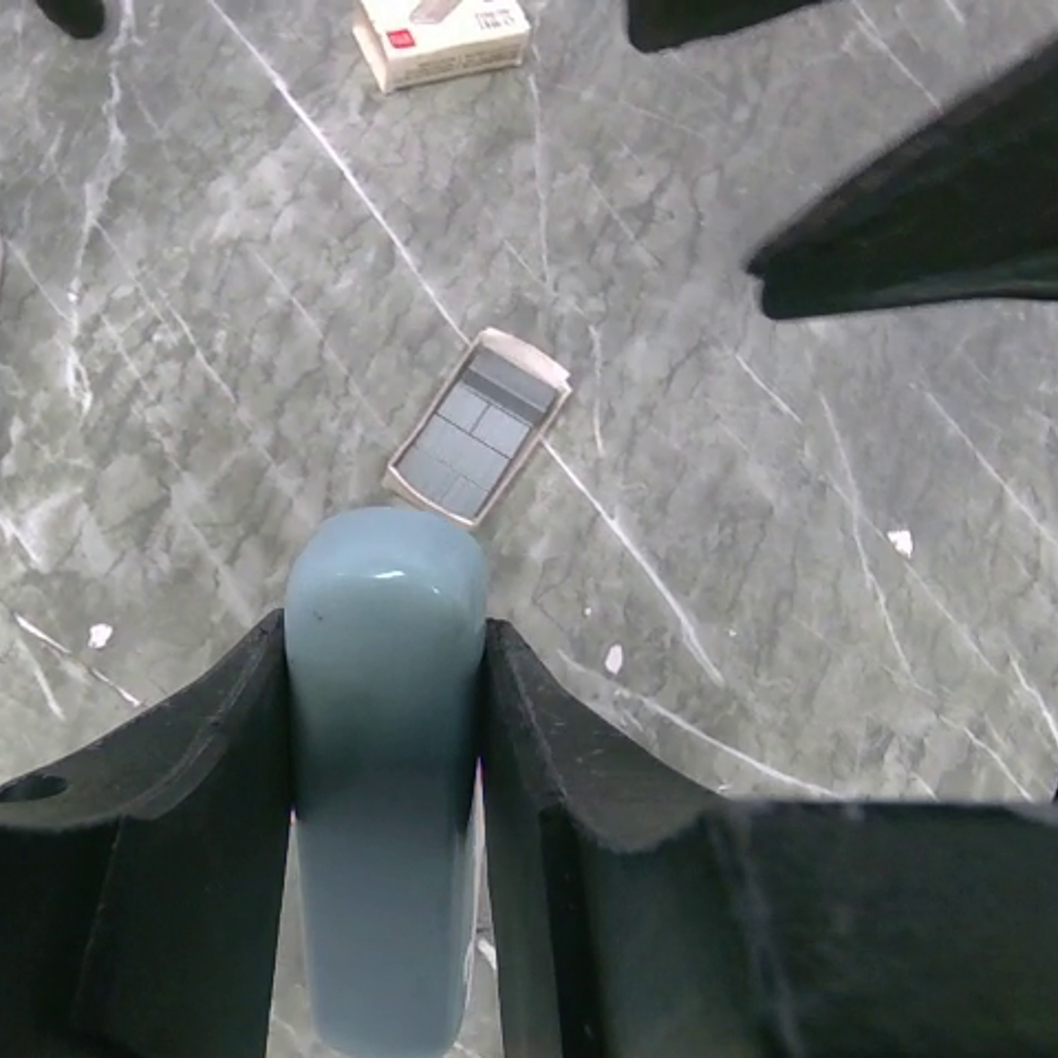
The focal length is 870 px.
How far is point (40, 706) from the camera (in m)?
0.22
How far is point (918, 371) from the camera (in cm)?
29.6
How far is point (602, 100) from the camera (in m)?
0.32
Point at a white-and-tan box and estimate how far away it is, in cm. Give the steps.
Location: (417, 42)
Opposite edges: (360, 46), (525, 46)
Span in pixels = 525 - 360 = 165 px
Real span: about 5.8 cm
Depth = focal length * real span / span in pixels = 870 * 5.8 / 165 = 30.6 cm
